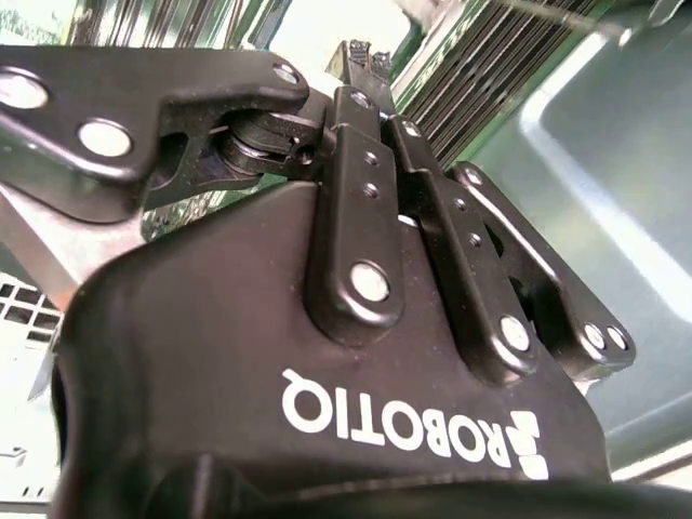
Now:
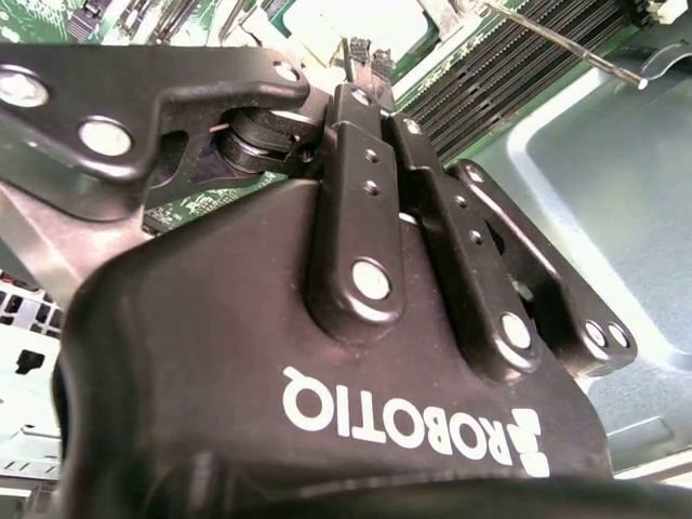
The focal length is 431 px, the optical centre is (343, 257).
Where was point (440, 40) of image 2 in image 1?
[426, 35]
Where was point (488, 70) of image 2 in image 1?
[483, 52]
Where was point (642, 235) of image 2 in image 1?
[672, 190]
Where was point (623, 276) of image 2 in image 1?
[657, 237]
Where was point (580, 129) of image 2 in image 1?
[592, 91]
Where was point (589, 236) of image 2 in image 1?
[616, 201]
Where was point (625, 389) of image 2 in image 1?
[673, 358]
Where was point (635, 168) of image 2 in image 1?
[655, 121]
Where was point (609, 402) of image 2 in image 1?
[658, 374]
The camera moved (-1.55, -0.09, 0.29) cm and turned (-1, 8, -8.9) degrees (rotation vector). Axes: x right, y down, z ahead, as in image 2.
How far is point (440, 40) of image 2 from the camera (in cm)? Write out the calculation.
Match in image 1: (426, 35)
Lens distortion: small
With the camera's turn undone = (426, 35) rotated by (1, -8, 8.9) degrees = (399, 41)
Disparity in x = 399 - 440 = -41 px
Pixels from centre = 399 - 343 = 56 px
Depth = (focal length × move right - pixels from centre × move ahead) / disparity = (431 × (-1.55) - 56 × 0.29) / (-41) = (-668.05 - 16.24) / (-41) = -684.29 / (-41) = 16.7 cm
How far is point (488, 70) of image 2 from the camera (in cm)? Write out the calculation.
Match in image 1: (483, 52)
Lens distortion: small
With the camera's turn undone = (483, 52) rotated by (1, -8, 8.9) degrees = (449, 70)
Disparity in x = 449 - 488 = -39 px
Pixels from centre = 449 - 343 = 106 px
Depth = (focal length × move right - pixels from centre × move ahead) / disparity = (431 × (-1.55) - 106 × 0.29) / (-39) = (-668.05 - 30.74) / (-39) = -698.79 / (-39) = 17.9 cm
